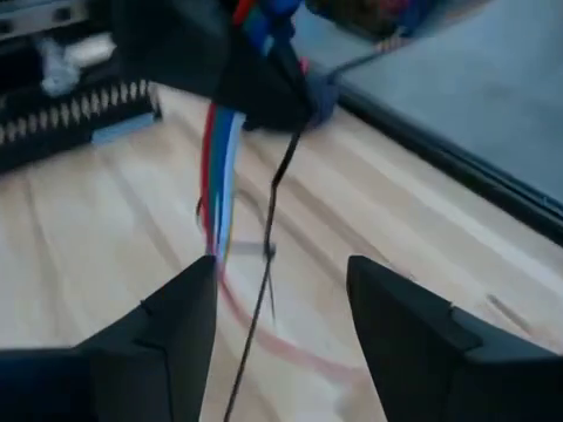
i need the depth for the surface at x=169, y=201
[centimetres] 42.8 centimetres
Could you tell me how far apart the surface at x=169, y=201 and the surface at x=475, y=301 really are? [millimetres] 323 millimetres
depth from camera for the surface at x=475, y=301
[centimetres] 34.2 centimetres
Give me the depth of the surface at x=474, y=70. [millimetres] 2162 millimetres
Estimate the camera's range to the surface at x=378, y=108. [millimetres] 528 millimetres
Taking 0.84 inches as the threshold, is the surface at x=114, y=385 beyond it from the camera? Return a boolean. true
